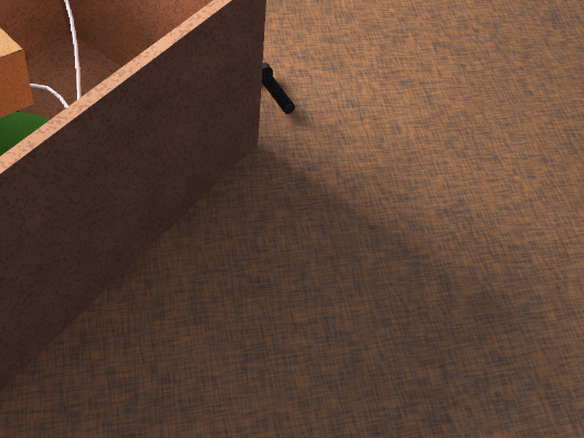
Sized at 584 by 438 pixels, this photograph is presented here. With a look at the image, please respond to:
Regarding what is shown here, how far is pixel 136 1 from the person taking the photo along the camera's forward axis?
0.675 m

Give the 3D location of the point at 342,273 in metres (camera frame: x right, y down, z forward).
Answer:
(0.052, 0.057, 0.641)

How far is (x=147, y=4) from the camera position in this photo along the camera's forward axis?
66.7 cm

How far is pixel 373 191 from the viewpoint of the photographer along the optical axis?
2.316ft

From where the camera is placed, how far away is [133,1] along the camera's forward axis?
2.225 feet

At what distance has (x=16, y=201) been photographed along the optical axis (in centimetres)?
43.4

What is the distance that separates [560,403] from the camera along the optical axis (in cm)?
57.9

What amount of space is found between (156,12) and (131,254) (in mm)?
257

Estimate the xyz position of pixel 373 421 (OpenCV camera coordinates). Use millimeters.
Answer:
(75, 185, 555)

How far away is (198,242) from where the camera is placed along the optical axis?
0.648m

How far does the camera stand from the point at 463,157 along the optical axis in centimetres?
74.8

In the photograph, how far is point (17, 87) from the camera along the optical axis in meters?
0.522

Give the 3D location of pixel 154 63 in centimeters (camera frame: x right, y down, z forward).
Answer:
(-10.4, -11.8, 48.4)
